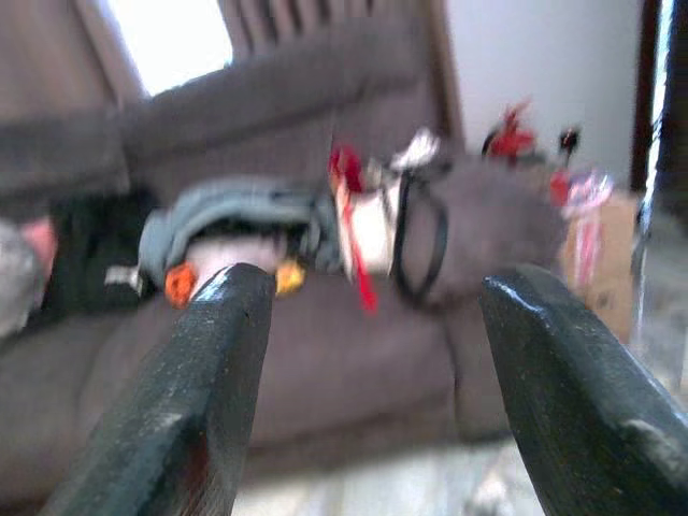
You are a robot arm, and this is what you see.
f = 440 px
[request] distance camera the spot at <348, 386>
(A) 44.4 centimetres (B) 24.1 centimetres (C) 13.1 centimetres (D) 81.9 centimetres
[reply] (D) 81.9 centimetres
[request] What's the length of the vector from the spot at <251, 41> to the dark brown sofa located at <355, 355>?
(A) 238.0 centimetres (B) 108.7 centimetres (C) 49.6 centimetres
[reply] (B) 108.7 centimetres
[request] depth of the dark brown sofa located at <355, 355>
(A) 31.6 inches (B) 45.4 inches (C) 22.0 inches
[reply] (A) 31.6 inches
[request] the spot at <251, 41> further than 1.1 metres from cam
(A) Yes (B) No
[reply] (A) Yes
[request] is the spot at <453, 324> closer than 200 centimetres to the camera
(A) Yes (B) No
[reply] (A) Yes
